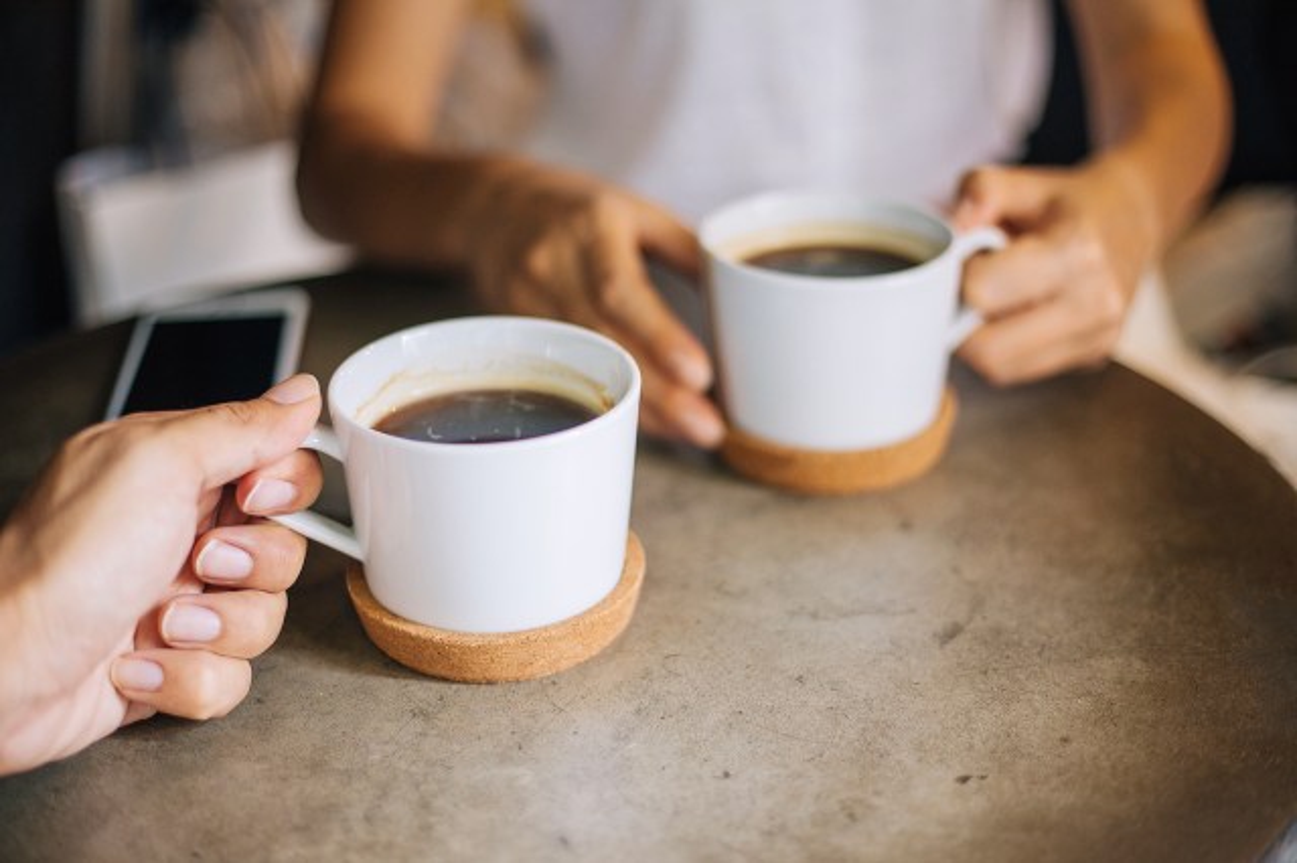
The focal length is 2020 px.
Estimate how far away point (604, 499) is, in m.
0.567
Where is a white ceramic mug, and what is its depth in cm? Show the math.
Pixel: (483, 493)
Opposite edges: (321, 541), (637, 404)
Size in the image = sqrt((637 - 321)^2 + (541 - 404)^2) = 344 px
True size ≈ 9.6 cm
Distance from the camera = focal length * true size / size in the image = 2020 * 9.6 / 344 = 56.4 cm
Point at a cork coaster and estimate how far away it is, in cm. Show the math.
Pixel: (501, 645)
Opposite edges: (371, 641), (629, 622)
Size in the image = sqrt((629 - 371)^2 + (641 - 622)^2) = 259 px
True size ≈ 7.3 cm
Distance from the camera = focal length * true size / size in the image = 2020 * 7.3 / 259 = 56.9 cm
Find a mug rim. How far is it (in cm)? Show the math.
Pixel: (503, 444)
Opposite edges: (329, 400), (637, 375)
Size in the image = sqrt((637 - 329)^2 + (400 - 375)^2) = 309 px
True size ≈ 8.6 cm
Distance from the camera = focal length * true size / size in the image = 2020 * 8.6 / 309 = 56.2 cm
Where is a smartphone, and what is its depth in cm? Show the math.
Pixel: (211, 351)
Opposite edges: (114, 387), (309, 308)
Size in the image = sqrt((309 - 114)^2 + (387 - 308)^2) = 210 px
True size ≈ 7.6 cm
Distance from the camera = focal length * true size / size in the image = 2020 * 7.6 / 210 = 73.1 cm
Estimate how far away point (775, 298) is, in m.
0.635
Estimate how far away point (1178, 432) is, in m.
0.701
